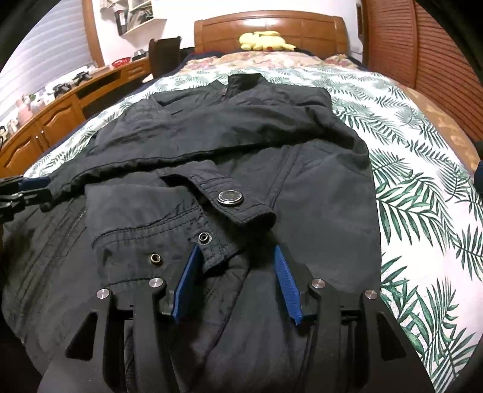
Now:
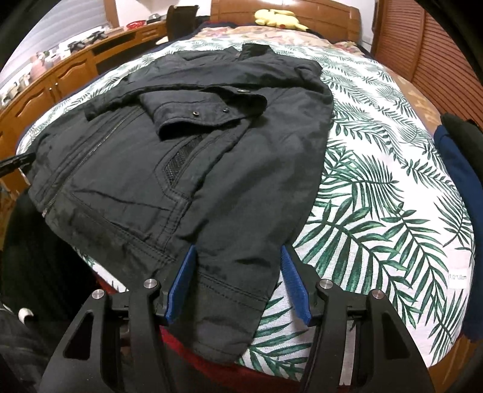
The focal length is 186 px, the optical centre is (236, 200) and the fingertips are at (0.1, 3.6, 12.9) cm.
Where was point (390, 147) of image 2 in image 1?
[439, 211]
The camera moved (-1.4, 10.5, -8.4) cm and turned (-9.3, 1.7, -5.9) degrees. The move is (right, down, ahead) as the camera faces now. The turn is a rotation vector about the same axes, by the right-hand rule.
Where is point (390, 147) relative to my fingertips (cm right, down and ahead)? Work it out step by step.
Same point in image 1: (439, 211)
Lens distortion: too large to triangulate
Estimated depth ≈ 19.5 cm
Right of the camera ≈ 22.6 cm
Down from the camera ≈ -7.9 cm
Offset = (right, down, depth) - fingertips = (22.6, -7.9, 19.5) - (0.1, 3.6, 12.9) = (22.5, -11.5, 6.6) cm
If I closed now, would that point be between the fingertips? no
